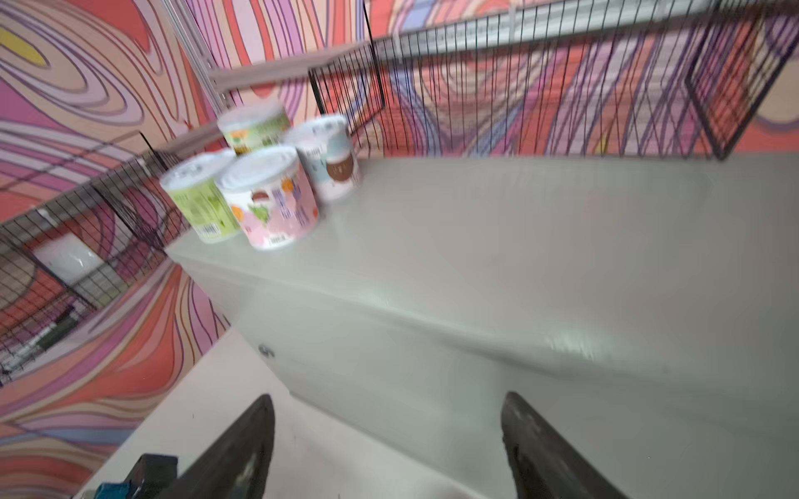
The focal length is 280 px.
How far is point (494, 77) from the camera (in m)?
0.402
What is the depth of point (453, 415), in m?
0.247
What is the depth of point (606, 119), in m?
0.370
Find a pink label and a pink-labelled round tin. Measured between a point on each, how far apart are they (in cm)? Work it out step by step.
Pink label: at (276, 212), depth ≈ 24.3 cm
Pink-labelled round tin: at (264, 186), depth ≈ 22.9 cm
Offset in the image plane ≈ 1.9 cm
Depth offset = 24.3 - 22.9 = 1.4 cm
Total distance = sqrt(offset in the image plane^2 + depth offset^2) = sqrt(1.9^2 + 1.4^2) = 2.4 cm
